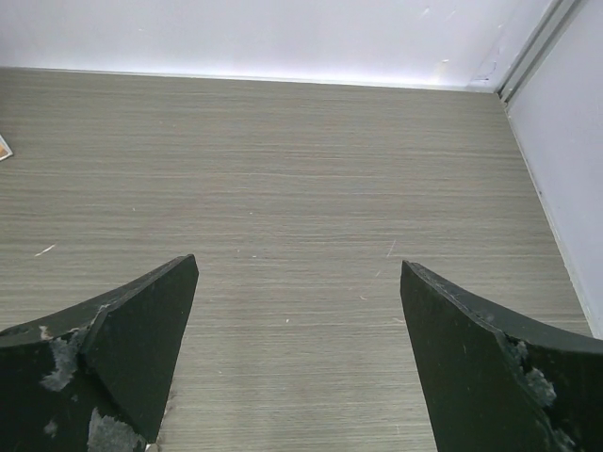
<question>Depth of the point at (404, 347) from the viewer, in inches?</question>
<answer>16.5 inches</answer>
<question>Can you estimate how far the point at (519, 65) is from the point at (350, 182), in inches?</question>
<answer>14.9 inches</answer>
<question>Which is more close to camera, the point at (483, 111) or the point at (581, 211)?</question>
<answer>the point at (581, 211)</answer>
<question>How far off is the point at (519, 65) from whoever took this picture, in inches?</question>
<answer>24.5 inches</answer>
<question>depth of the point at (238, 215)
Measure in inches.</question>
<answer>19.3 inches</answer>
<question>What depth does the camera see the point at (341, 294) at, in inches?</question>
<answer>17.5 inches</answer>
